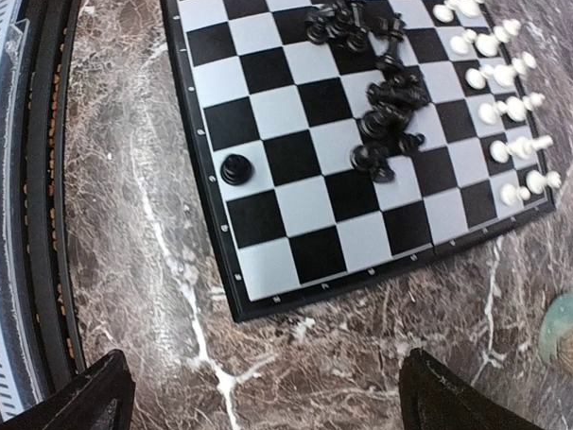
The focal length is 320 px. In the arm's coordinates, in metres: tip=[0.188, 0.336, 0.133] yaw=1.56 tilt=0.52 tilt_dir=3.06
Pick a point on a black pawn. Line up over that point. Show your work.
Black pawn: at (237, 169)
Spot straight below the gripper: (261, 303)
Error right in the picture ≈ -0.014 m
Error up in the picture ≈ 0.082 m
Picture right, in the arm's axes = (cos(yaw), sin(yaw)) = (cos(1.56), sin(1.56)) = (0.011, 1.000)
Picture up, in the arm's axes = (-sin(yaw), cos(yaw)) = (-1.000, 0.011)
Move = error right × picture right + error up × picture up = -0.014 × (0.011, 1.000) + 0.082 × (-1.000, 0.011) = (-0.082, -0.013) m
Target = tip + move = (0.188, 0.336) + (-0.082, -0.013) = (0.106, 0.323) m
Length of the move = √((-0.082)² + (-0.013)²) = 0.083 m
Lined up already (within 0.02 m)? 0.083 ≥ 0.02, so no
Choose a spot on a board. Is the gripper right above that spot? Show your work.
Board: at (308, 232)
Spot straight below the gripper: (261, 303)
Error right in the picture ≈ 0.030 m
Error up in the picture ≈ 0.044 m
Picture right, in the arm's axes = (cos(yaw), sin(yaw)) = (cos(1.56), sin(1.56)) = (0.011, 1.000)
Picture up, in the arm's axes = (-sin(yaw), cos(yaw)) = (-1.000, 0.011)
Move = error right × picture right + error up × picture up = 0.030 × (0.011, 1.000) + 0.044 × (-1.000, 0.011) = (-0.044, 0.030) m
Target = tip + move = (0.188, 0.336) + (-0.044, 0.030) = (0.144, 0.366) m
Length of the move = √((-0.044)² + 0.030²) = 0.053 m
Lined up (within 0.02 m)? 0.053 ≥ 0.02, so no
